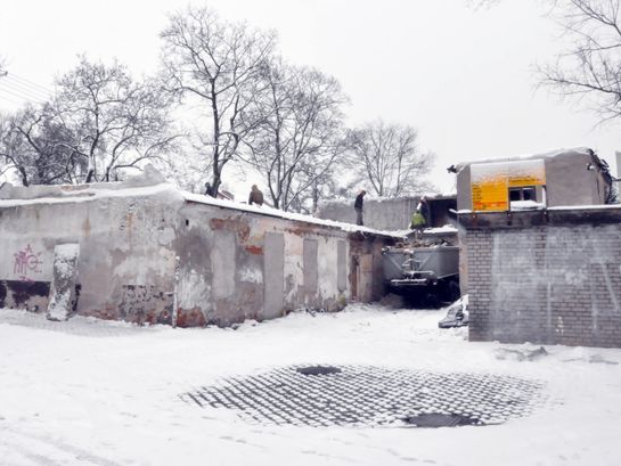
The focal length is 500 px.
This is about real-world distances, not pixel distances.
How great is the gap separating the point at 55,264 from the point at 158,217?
3134mm

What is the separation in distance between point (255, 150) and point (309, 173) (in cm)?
521

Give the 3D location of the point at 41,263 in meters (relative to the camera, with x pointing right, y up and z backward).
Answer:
(-6.88, -0.79, -12.90)

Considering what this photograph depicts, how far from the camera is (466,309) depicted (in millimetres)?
11581

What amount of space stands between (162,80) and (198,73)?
80.4 inches

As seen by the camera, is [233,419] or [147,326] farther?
[147,326]

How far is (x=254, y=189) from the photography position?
1737cm

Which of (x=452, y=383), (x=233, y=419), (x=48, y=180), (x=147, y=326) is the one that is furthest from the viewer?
(x=48, y=180)

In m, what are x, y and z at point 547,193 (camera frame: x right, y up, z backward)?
(8.52, 1.43, -18.03)

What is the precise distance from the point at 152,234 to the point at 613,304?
932 centimetres

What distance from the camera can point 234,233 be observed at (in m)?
12.8

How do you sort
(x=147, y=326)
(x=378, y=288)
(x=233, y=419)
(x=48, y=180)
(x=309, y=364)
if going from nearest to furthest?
(x=233, y=419)
(x=309, y=364)
(x=147, y=326)
(x=378, y=288)
(x=48, y=180)

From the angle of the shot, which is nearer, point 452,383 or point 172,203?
point 452,383

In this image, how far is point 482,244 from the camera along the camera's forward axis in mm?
9638

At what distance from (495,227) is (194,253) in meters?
6.58

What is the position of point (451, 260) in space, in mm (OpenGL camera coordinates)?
(5322, -1029, -18908)

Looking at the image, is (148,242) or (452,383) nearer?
(452,383)

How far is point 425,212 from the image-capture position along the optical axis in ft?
77.7

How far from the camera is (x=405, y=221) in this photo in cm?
2769

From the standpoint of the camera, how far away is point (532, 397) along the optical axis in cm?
585

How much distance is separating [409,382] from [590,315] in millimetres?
4169

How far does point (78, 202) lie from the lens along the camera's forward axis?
12486mm

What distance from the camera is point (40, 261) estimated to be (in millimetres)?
12914
